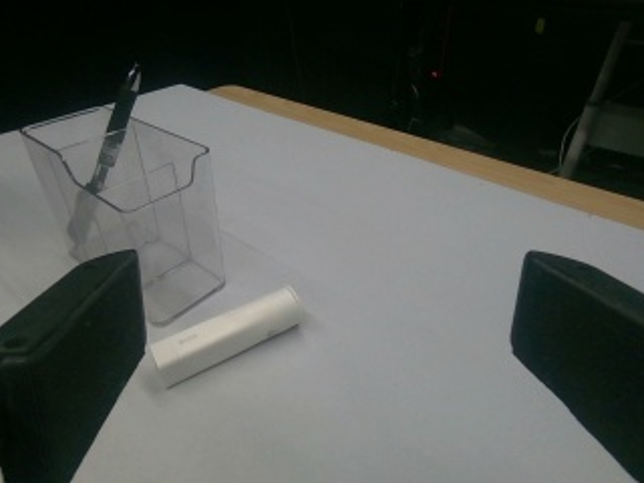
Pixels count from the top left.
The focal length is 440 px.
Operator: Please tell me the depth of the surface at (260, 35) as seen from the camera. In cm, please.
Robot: 138.6
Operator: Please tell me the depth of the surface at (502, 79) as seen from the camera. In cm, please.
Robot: 185.4
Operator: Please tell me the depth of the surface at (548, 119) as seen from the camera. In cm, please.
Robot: 176.2
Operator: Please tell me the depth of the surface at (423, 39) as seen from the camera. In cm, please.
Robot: 199.8
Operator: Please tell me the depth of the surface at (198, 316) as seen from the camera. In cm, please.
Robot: 27.9
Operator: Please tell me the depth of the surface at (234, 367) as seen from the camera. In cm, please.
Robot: 24.7
